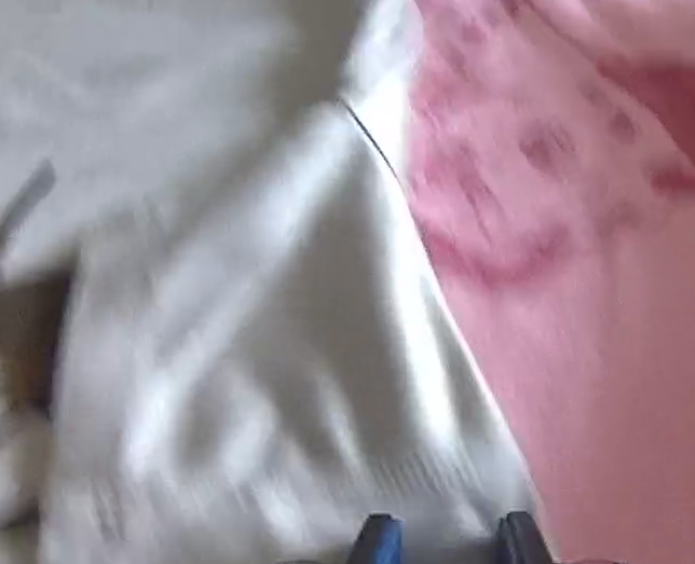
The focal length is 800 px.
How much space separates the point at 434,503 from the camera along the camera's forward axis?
163 mm

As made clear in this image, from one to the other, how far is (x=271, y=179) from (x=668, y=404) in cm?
12.2

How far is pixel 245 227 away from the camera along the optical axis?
0.218m

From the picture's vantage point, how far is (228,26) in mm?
275

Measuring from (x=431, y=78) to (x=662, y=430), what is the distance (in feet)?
0.416

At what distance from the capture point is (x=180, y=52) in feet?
0.897

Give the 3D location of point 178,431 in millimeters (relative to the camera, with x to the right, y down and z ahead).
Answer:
(-41, 36, 190)

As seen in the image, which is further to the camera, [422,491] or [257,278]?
[257,278]

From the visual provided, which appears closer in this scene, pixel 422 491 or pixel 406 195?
pixel 422 491

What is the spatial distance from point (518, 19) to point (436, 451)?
14.4cm

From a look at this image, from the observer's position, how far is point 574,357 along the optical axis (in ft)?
0.584

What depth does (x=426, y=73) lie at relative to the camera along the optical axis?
0.238 m

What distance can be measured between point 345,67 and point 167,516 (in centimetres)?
14.3

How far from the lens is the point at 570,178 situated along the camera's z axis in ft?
0.671

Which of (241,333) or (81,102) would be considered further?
(81,102)

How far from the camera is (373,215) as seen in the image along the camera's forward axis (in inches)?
8.14

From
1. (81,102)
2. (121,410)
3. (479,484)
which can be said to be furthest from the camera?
(81,102)

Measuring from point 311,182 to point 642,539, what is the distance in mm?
127

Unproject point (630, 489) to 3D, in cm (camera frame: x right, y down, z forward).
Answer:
(5.9, 4.4, 15.9)

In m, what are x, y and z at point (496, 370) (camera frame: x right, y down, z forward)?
(0.034, 0.020, 0.181)

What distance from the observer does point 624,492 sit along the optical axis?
15.9 cm

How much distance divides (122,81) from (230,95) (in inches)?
1.94

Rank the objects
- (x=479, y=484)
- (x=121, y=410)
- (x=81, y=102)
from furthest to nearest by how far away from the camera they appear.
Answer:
(x=81, y=102) > (x=121, y=410) > (x=479, y=484)
